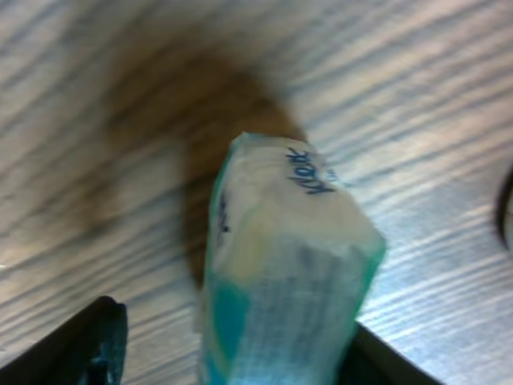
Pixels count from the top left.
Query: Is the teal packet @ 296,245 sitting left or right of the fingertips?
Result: right
